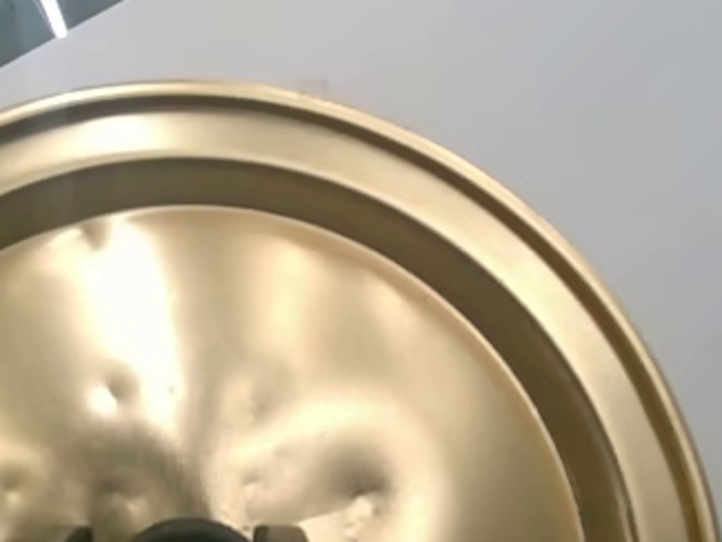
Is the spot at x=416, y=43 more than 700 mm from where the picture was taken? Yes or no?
No.
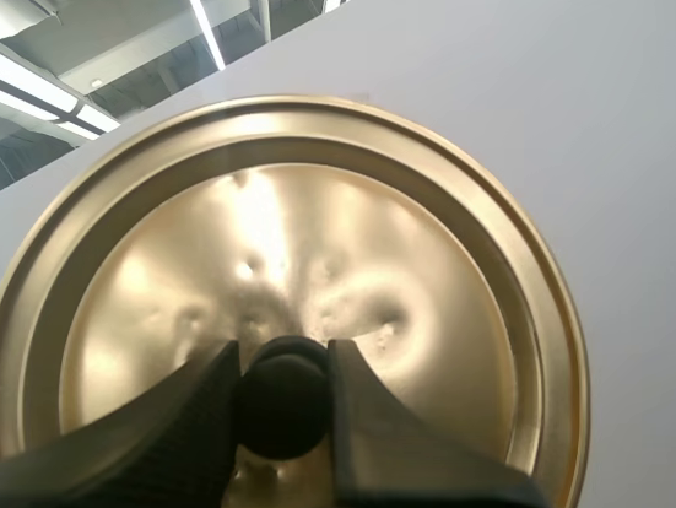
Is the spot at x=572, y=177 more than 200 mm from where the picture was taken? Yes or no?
Yes.
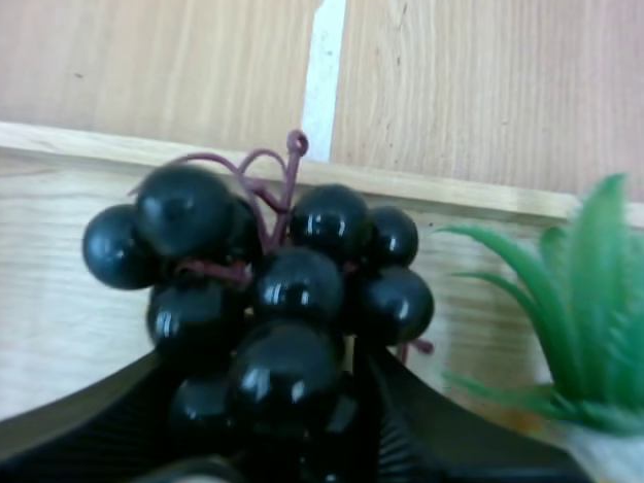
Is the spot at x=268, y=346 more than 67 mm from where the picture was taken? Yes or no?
Yes.
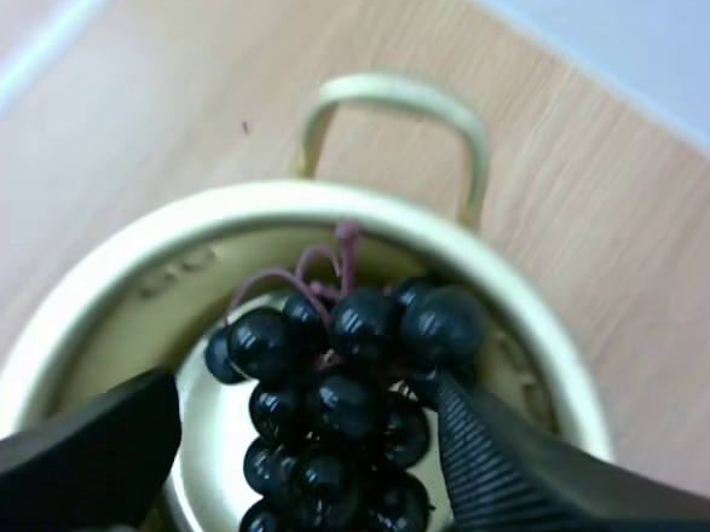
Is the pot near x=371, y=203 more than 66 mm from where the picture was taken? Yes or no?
Yes.
